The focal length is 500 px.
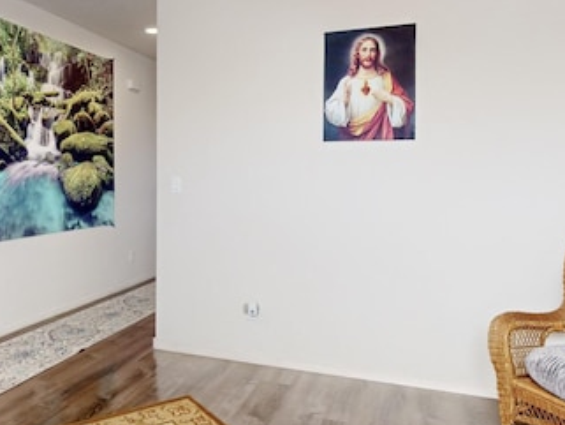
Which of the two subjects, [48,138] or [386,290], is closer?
[386,290]

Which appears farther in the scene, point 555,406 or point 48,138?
point 48,138

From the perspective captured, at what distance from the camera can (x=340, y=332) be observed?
3281mm

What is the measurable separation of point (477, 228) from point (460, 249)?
0.16m

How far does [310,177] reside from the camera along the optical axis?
325 cm

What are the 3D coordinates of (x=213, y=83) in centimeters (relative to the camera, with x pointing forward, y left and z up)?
(338, 49, 90)

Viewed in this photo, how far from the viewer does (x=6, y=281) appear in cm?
368

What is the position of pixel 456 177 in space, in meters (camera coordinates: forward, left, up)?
(3.03, -0.99, 0.22)

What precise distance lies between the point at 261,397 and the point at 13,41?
3.17 meters

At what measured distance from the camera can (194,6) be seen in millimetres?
3351

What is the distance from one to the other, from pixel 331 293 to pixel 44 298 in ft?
8.12

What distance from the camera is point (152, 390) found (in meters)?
2.91

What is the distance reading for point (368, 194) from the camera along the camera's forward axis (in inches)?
125

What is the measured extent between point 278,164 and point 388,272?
954 millimetres

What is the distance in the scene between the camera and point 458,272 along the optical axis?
3073 millimetres

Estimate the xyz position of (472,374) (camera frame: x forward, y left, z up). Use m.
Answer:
(3.08, -1.06, -0.91)

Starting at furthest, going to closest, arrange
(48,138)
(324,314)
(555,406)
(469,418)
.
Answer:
(48,138)
(324,314)
(469,418)
(555,406)

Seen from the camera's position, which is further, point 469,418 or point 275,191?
point 275,191

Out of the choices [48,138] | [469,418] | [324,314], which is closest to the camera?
[469,418]

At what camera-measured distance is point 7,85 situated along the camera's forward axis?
354cm

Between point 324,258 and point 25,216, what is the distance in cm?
243

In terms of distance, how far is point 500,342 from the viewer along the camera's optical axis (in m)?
2.52

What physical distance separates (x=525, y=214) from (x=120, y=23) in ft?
11.7
